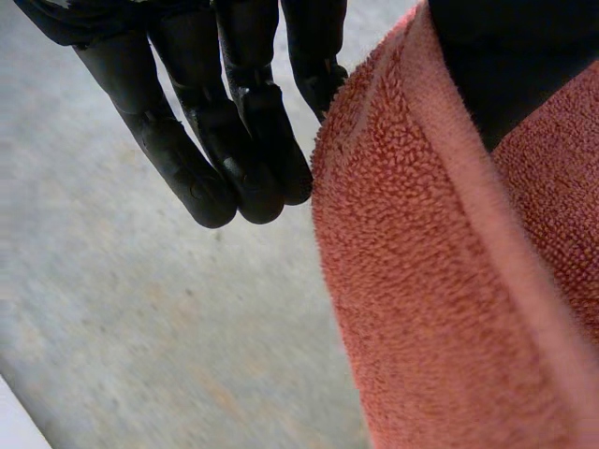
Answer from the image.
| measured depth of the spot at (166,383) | 51.5cm. |
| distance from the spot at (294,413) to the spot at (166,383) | 18.6cm. |
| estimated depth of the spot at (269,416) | 49.1cm. |
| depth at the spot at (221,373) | 51.3cm. |
